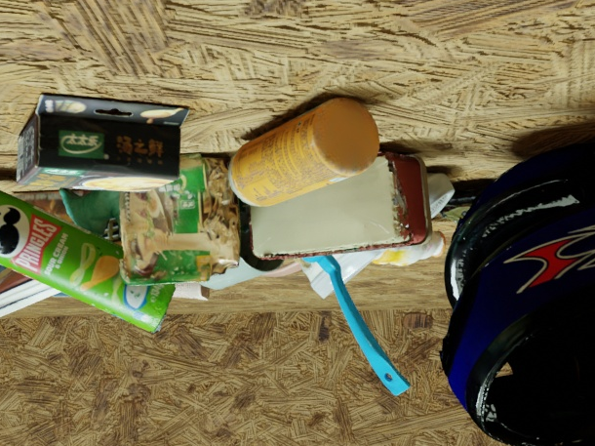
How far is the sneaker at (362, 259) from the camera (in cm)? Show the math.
Edges: (311, 287), (454, 191)
Actual size across the line of sight: about 18.7 cm
Size in the image = sqrt((454 - 311)^2 + (287 - 191)^2) = 172 px
Focal length: about 900 px
Distance from the camera = focal length * actual size / size in the image = 900 * 18.7 / 172 = 97.8 cm
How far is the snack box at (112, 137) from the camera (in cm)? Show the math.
Edges: (18, 138), (180, 151)
Actual size across the line of sight: about 12.8 cm
Size in the image = sqrt((180 - 18)^2 + (151 - 138)^2) = 163 px
Distance from the camera = focal length * actual size / size in the image = 900 * 12.8 / 163 = 70.7 cm
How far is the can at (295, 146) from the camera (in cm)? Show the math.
Edges: (233, 192), (375, 121)
Actual size across the line of sight: about 12.5 cm
Size in the image = sqrt((375 - 233)^2 + (192 - 121)^2) = 159 px
Distance from the camera = focal length * actual size / size in the image = 900 * 12.5 / 159 = 70.8 cm
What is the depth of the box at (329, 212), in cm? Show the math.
Edges: (249, 215), (428, 196)
Actual size across the line of sight: about 16.8 cm
Size in the image = sqrt((428 - 249)^2 + (215 - 196)^2) = 180 px
Distance from the camera = focal length * actual size / size in the image = 900 * 16.8 / 180 = 84.0 cm
